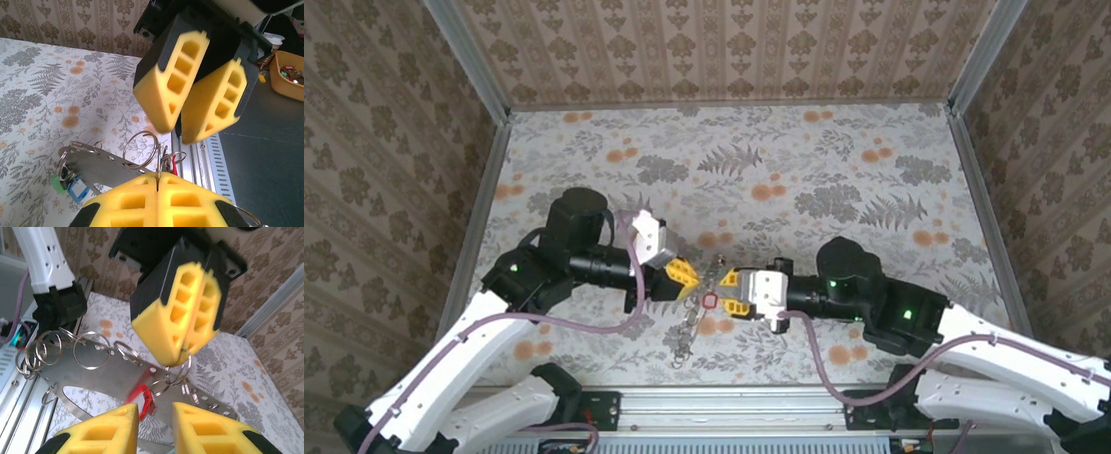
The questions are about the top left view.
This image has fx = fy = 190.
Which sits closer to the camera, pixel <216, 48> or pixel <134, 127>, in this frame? pixel <216, 48>
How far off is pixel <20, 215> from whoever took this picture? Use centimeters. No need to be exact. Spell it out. thirty-one centimetres
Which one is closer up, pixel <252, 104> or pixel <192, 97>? pixel <192, 97>
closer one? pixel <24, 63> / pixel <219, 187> pixel <219, 187>
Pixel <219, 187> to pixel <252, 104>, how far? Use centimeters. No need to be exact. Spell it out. thirty-four centimetres
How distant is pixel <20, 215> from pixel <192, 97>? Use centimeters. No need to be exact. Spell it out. thirty-six centimetres
